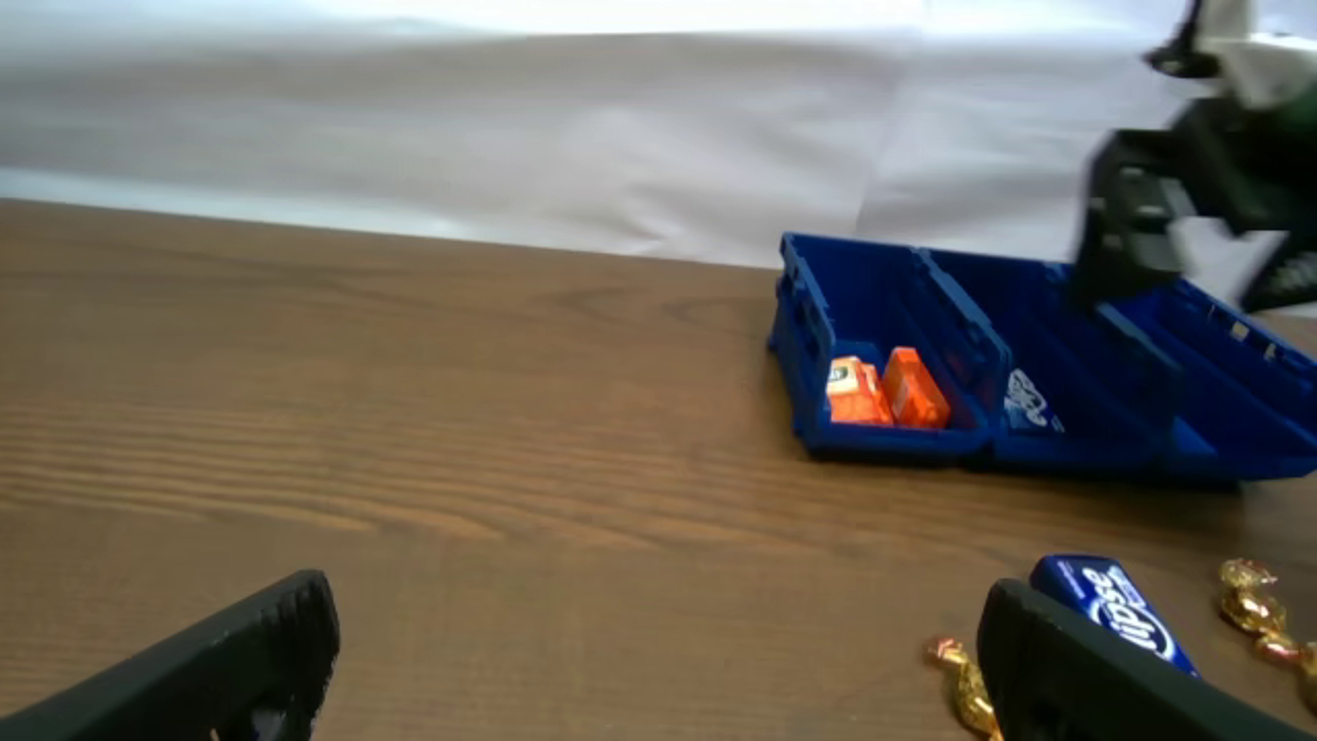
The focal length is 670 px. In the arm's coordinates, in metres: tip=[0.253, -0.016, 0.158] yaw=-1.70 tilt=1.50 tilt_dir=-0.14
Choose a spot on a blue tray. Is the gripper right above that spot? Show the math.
Blue tray: at (1178, 390)
Going straight down, the gripper lands: below the picture
Gap right in the picture: about 0.294 m
Gap up in the picture: about 0.262 m
Picture right, in the arm's axes = (cos(yaw), sin(yaw)) = (cos(-1.70), sin(-1.70)) = (-0.129, -0.992)
Picture up, in the arm's axes = (-sin(yaw), cos(yaw)) = (0.992, -0.129)
Move = gap right * picture right + gap up * picture up = 0.294 * (-0.129, -0.992) + 0.262 * (0.992, -0.129) = (0.222, -0.325) m
New position = tip + move = (0.253, -0.016) + (0.222, -0.325) = (0.475, -0.341) m
Length of the move = sqrt(0.222^2 + (-0.325)^2) = 0.394 m
Lined up (within 0.02 m)? 0.394 >= 0.02, so no
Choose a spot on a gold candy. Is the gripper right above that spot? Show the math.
Gold candy: at (949, 655)
Going straight down, the gripper lands: below the picture
Gap right in the picture: about 0.142 m
Gap up in the picture: about 0.123 m
Picture right, in the arm's axes = (cos(yaw), sin(yaw)) = (cos(-1.70), sin(-1.70)) = (-0.129, -0.992)
Picture up, in the arm's axes = (-sin(yaw), cos(yaw)) = (0.992, -0.129)
Move = gap right * picture right + gap up * picture up = 0.142 * (-0.129, -0.992) + 0.123 * (0.992, -0.129) = (0.104, -0.157) m
New position = tip + move = (0.253, -0.016) + (0.104, -0.157) = (0.357, -0.173) m
Length of the move = sqrt(0.104^2 + (-0.157)^2) = 0.188 m
Lined up (within 0.02 m)? 0.188 >= 0.02, so no
